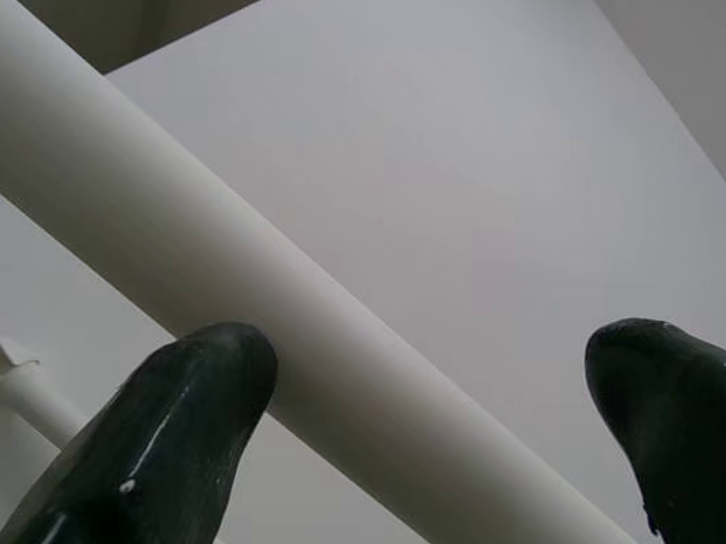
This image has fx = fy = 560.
The scene depth at point column 160, row 262 is 9.4 centimetres.
The scene depth at point column 197, row 522 is 7.0 centimetres.
The scene depth at point column 525, row 29 is 79.8 centimetres.
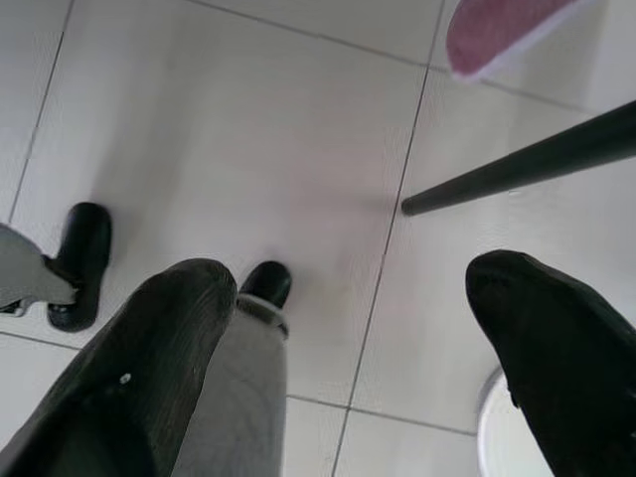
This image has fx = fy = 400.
The scene depth at point column 317, row 292 is 62.5 centimetres.
The scene depth at point column 56, row 311 is 56.6 centimetres.
The scene depth at point column 160, row 300 is 7.4 centimetres.
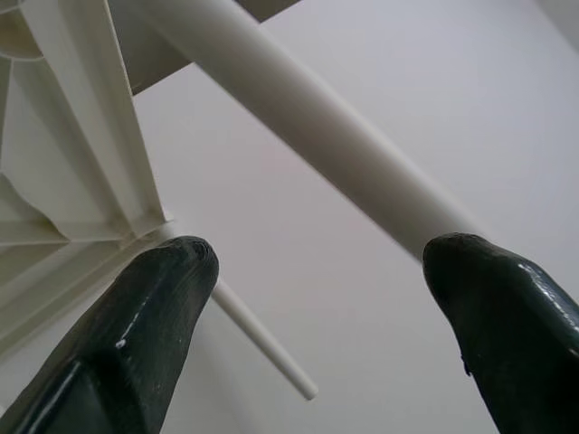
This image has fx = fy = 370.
The scene depth at point column 539, row 305 is 6.2 centimetres.
The scene depth at point column 504, row 292 is 6.8 centimetres.
The scene depth at point column 526, row 62 is 85.5 centimetres.
